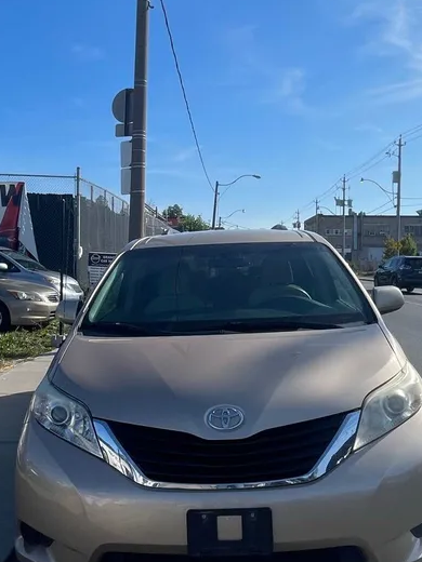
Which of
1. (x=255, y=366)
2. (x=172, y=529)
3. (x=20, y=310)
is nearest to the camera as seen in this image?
(x=172, y=529)

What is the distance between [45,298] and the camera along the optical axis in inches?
489

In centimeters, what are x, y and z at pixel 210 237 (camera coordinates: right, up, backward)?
(0, 29, -486)

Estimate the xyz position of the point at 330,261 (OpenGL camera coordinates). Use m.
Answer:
(0.74, 0.12, -4.59)

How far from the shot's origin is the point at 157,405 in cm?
289

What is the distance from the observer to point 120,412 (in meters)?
2.90

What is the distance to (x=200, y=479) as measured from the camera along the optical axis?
2.74 m

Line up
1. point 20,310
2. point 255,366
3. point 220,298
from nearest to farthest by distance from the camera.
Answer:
point 255,366 → point 220,298 → point 20,310

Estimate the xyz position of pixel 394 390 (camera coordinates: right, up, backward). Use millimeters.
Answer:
(760, -455, -3073)

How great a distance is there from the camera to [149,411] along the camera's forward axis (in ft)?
9.42

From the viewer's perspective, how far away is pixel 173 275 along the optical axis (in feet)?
14.4

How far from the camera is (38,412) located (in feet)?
10.5

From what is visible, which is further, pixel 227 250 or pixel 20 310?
pixel 20 310

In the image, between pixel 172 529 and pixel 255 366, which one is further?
pixel 255 366

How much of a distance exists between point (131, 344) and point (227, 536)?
45.6 inches

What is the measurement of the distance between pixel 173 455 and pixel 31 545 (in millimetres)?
715

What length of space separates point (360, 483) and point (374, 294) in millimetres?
2171

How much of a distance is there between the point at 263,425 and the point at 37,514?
949 millimetres

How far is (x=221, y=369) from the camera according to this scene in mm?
3133

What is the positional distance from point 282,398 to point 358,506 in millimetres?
482

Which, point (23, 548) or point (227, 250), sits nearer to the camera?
point (23, 548)

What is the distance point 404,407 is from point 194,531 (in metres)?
1.01

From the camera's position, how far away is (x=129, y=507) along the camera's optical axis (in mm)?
2672
